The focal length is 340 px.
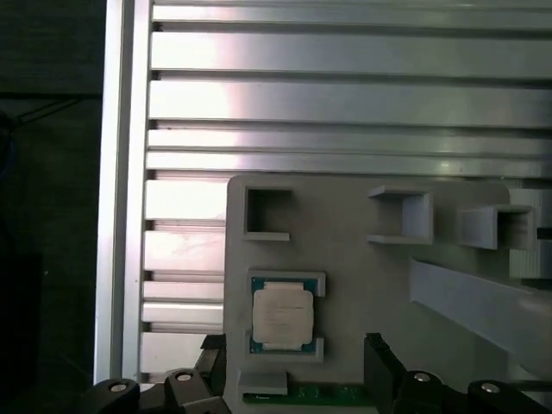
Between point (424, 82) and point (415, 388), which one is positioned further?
point (424, 82)

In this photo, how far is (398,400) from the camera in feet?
0.318

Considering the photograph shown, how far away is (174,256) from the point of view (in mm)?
268

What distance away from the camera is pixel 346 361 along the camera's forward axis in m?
0.258

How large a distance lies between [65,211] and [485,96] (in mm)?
1216

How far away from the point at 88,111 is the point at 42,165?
0.769 feet

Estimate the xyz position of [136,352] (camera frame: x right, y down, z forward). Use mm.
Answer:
(-108, 111, 266)

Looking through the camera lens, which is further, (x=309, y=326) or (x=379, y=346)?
(x=309, y=326)

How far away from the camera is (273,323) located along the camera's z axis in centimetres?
24.5

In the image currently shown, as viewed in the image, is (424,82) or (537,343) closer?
(537,343)

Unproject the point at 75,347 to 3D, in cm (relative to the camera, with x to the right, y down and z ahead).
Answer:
(-64.6, 44.4, 110.0)

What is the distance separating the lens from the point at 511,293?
145 mm

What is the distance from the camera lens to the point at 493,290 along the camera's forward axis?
6.35 inches

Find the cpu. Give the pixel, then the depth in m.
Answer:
(283, 316), 0.245 m

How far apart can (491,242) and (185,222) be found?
218 mm

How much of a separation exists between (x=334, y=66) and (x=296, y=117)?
51 mm

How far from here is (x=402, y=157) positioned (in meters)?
0.269

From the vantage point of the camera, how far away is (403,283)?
0.851 ft
